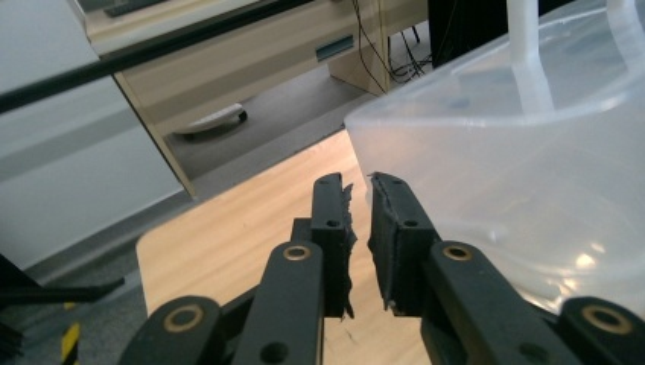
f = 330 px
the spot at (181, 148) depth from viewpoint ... 73.8 in
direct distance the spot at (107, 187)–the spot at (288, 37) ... 37.9 in
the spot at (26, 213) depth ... 46.3 in
